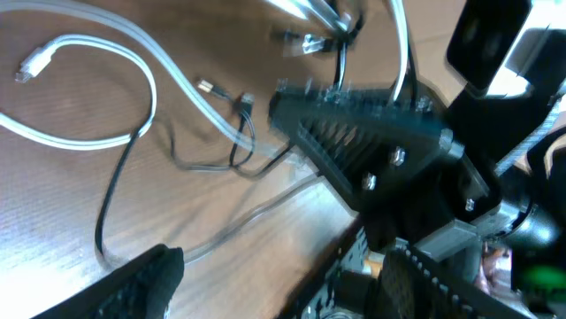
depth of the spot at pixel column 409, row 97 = 15 cm
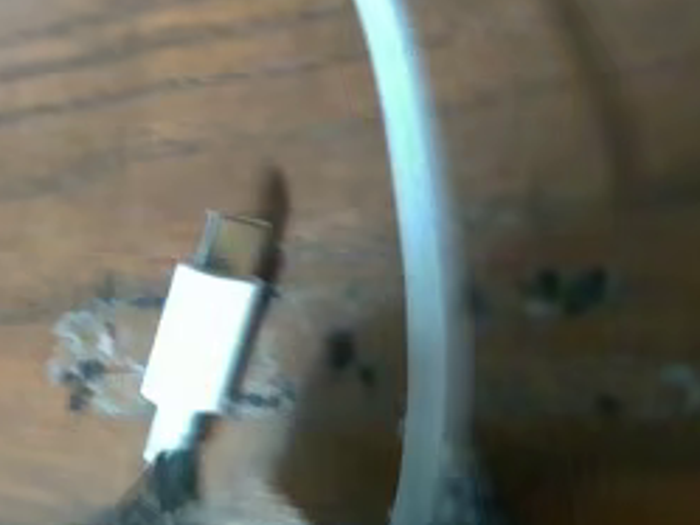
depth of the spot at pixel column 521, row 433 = 10 cm
